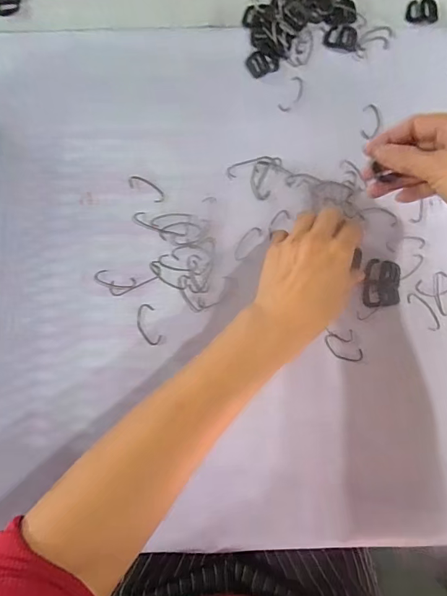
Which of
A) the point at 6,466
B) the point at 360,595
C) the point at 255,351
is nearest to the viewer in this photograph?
the point at 255,351

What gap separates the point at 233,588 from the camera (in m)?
0.400

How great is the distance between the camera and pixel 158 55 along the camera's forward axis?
1.309 feet

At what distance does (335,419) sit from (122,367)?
19.6 centimetres

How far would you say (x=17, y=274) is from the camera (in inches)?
14.44

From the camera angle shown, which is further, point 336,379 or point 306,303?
point 336,379

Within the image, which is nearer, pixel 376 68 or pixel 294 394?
pixel 294 394

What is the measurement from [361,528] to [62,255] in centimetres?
35.6

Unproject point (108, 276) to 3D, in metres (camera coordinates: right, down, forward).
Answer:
(-0.106, -0.020, 0.370)

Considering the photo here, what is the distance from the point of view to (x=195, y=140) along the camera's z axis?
0.392 meters

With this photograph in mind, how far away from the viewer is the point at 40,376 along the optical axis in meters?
0.356

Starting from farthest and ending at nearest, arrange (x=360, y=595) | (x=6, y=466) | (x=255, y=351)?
(x=360, y=595) > (x=6, y=466) > (x=255, y=351)

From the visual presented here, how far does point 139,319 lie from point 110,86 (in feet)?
0.761

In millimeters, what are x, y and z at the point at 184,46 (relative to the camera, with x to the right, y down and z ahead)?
(-39, -250, 400)

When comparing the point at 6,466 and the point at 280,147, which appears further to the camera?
the point at 280,147

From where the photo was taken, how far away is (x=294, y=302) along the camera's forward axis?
0.945ft

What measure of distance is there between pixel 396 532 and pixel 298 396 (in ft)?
0.447

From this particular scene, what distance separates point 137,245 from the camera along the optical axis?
0.374m

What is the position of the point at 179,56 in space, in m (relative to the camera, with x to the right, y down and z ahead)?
(-0.043, -0.240, 0.399)

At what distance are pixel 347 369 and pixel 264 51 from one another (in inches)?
12.58

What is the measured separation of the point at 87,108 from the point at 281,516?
16.25 inches

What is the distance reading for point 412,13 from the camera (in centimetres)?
40.9

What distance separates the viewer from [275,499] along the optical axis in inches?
13.44
